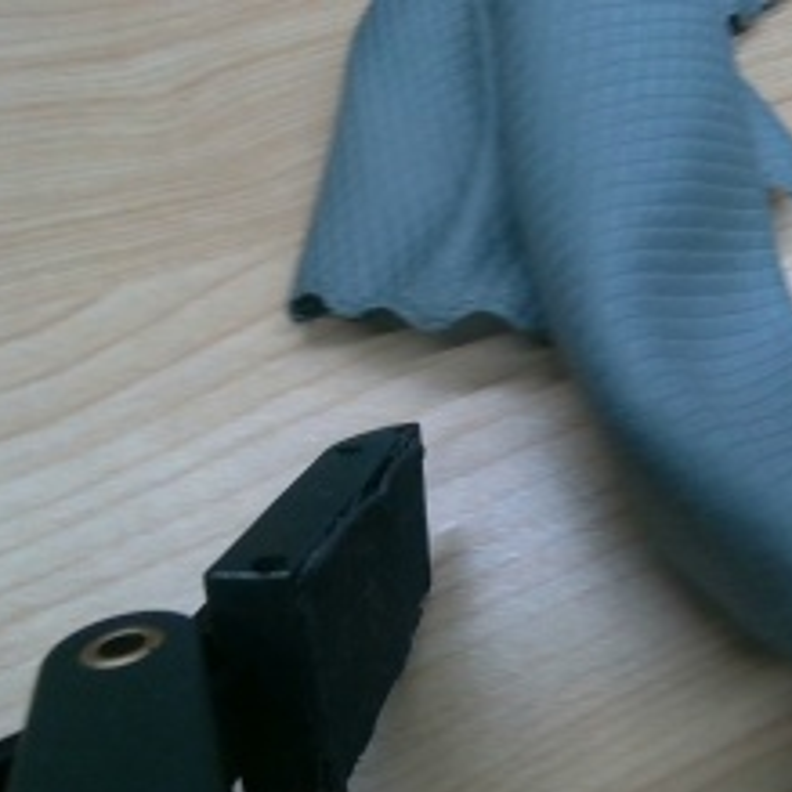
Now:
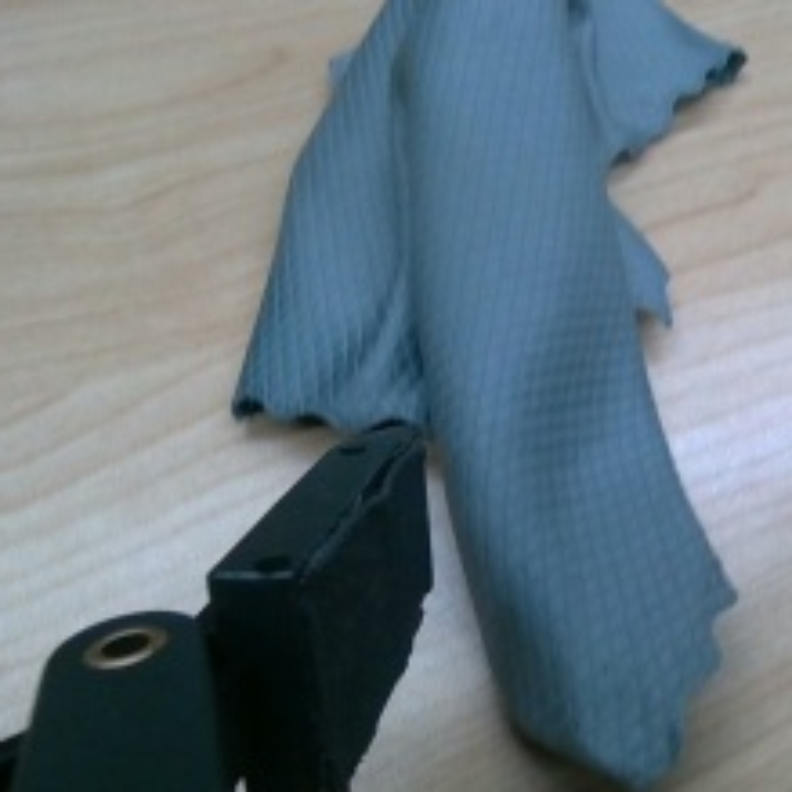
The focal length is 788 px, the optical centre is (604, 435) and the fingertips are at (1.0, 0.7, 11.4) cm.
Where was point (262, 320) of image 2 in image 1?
[320, 207]
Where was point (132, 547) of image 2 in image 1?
[175, 470]
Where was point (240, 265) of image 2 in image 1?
[294, 154]
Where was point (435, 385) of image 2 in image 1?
[533, 268]
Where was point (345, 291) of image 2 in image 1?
[418, 167]
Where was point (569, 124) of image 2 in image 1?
out of view
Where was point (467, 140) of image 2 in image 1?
out of view
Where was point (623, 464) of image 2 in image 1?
[765, 356]
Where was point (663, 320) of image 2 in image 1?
out of view
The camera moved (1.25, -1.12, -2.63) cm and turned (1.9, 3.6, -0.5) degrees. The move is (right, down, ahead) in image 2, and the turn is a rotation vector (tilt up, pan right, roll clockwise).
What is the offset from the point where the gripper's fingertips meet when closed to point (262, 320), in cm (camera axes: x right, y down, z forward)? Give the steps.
In image 1: (320, 207)
Lens distortion: small
Corrected for the turn = (320, 207) rotated by (-1.9, -3.6, 0.5) degrees = (268, 227)
Shift in y = 227 - 320 = -93 px
Pixels from centre = 227 - 435 = -208 px
Depth = (focal length · move down - pixels from centre · move ahead) / shift = (788 · (-1.12) - (-208) · (-2.63)) / (-93) = (-882.56 - 547.04) / (-93) = -1429.6 / (-93) = 15.4 cm
Right of the camera = (x - centre x) · depth / focal length = (262 - 604) · 15.4 / 788 = -6.7 cm
Down from the camera = (y - centre y) · depth / focal length = (320 - 435) · 15.4 / 788 = -2.2 cm
From the fingertips = (right, down, depth) - fingertips = (-6.7, -2.2, 15.4) - (1.0, 0.7, 11.4) = (-7.7, -2.9, 4.0) cm
Between the fingers? no
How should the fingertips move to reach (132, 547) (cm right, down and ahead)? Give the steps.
In image 1: (175, 470)
Lens distortion: small
Corrected for the turn = (175, 470) rotated by (-1.9, -3.6, 0.5) degrees = (107, 494)
Shift in y = 494 - 547 = -53 px
Pixels from centre = 494 - 435 = 59 px
Depth = (focal length · move down - pixels from centre · move ahead) / shift = (788 · (-1.12) - 59 · (-2.63)) / (-53) = (-882.56 - (-155.17)) / (-53) = -727.39 / (-53) = 13.7 cm
Right of the camera = (x - centre x) · depth / focal length = (132 - 604) · 13.7 / 788 = -8.2 cm
Down from the camera = (y - centre y) · depth / focal length = (547 - 435) · 13.7 / 788 = 1.9 cm
From the fingertips = (right, down, depth) - fingertips = (-8.2, 1.9, 13.7) - (1.0, 0.7, 11.4) = (-9.2, 1.2, 2.3) cm
Between the fingers? no
